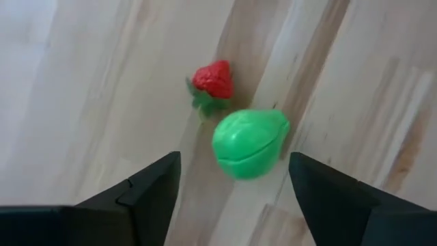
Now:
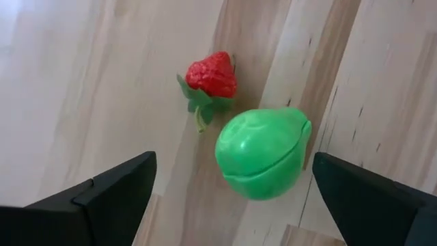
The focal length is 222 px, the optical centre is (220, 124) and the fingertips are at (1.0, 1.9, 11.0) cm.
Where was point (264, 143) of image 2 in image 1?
[250, 136]
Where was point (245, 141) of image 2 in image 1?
[235, 134]
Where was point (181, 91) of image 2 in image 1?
[187, 90]
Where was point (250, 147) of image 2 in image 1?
[239, 138]
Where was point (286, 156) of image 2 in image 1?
[266, 147]
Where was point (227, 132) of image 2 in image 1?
[223, 126]
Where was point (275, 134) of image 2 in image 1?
[258, 131]
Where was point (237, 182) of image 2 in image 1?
[227, 165]
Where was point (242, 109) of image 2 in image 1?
[236, 108]
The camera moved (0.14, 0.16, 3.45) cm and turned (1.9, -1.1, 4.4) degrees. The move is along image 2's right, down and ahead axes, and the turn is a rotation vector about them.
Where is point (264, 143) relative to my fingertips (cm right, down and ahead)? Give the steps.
Match in image 1: (250, 136)
Lens distortion: small
Corrected for the turn = (250, 136) rotated by (-1.9, 1.1, -4.4) degrees = (256, 141)
Disparity in x = 256 - 264 = -8 px, too small to triangulate
Depth ≈ 10.8 cm
Right of the camera = (x - centre x) · depth / focal length = (264 - 220) · 10.8 / 222 = 2.1 cm
Down from the camera = (y - centre y) · depth / focal length = (143 - 124) · 10.8 / 222 = 0.9 cm
Offset = (right, down, depth) - fingertips = (2.1, 0.9, 10.8) - (1.0, 1.9, 11.0) = (1.1, -1.0, -0.2) cm
Would closing now pinch that exact spot? yes
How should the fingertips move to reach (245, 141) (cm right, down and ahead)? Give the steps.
Match in image 1: (235, 134)
Lens distortion: small
Corrected for the turn = (235, 134) rotated by (-1.9, 1.1, -4.4) degrees = (240, 140)
Disparity in x = 240 - 245 = -5 px, too small to triangulate
Depth ≈ 11.0 cm
Right of the camera = (x - centre x) · depth / focal length = (245 - 220) · 11.0 / 222 = 1.2 cm
Down from the camera = (y - centre y) · depth / focal length = (141 - 124) · 11.0 / 222 = 0.8 cm
Offset = (right, down, depth) - fingertips = (1.2, 0.8, 11.0) - (1.0, 1.9, 11.0) = (0.2, -1.1, 0.0) cm
Would closing now pinch that exact spot? maybe
